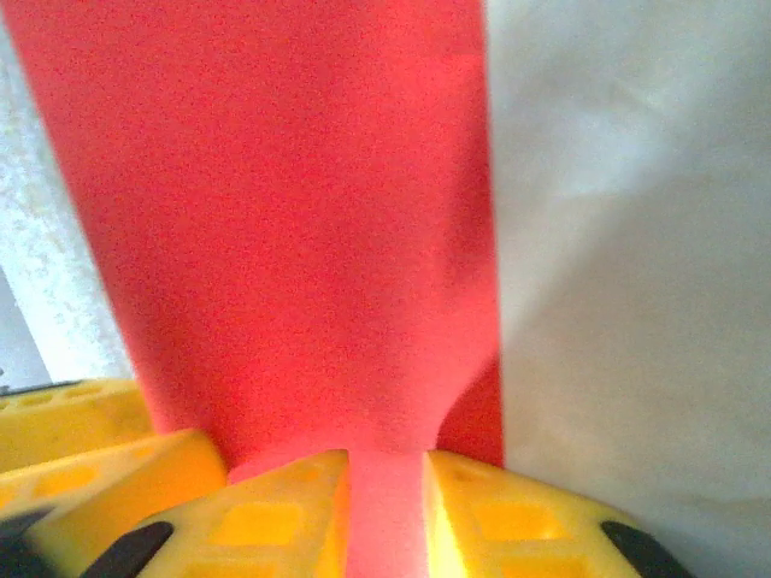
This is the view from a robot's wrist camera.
The red sheet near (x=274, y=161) is at a depth of 3.5 in.
With the gripper as reference, the red sheet sits to the left.
